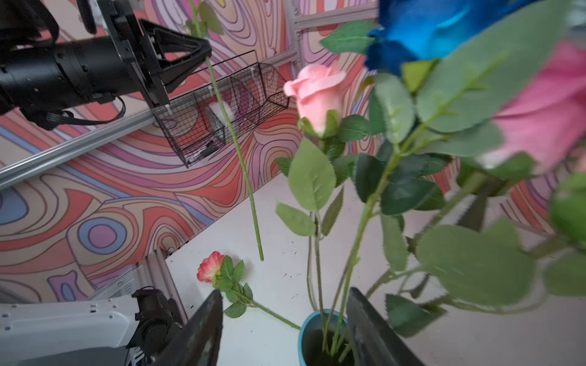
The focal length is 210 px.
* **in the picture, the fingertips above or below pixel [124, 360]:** above
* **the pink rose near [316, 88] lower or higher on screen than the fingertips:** higher
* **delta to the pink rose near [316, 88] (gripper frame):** 2.4 cm right / 7.8 cm up / 10.6 cm forward
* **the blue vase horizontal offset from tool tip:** 3.2 cm right
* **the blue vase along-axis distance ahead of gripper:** 8.7 cm
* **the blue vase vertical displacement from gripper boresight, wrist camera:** 18.1 cm down
